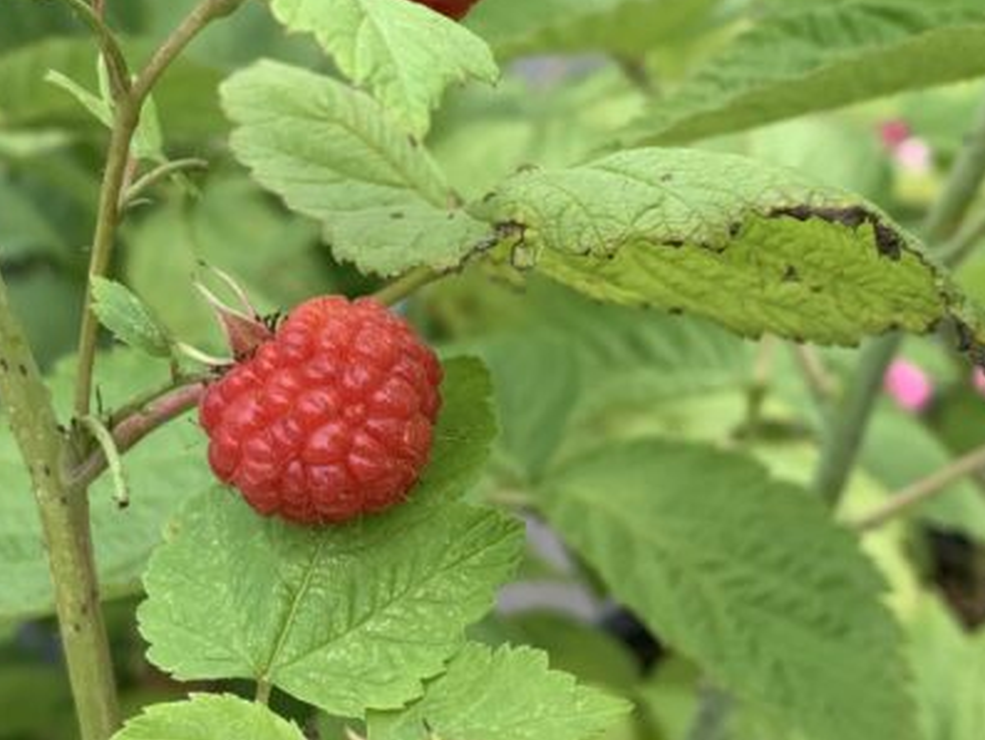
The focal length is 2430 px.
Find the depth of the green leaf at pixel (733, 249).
17.5 cm or so.
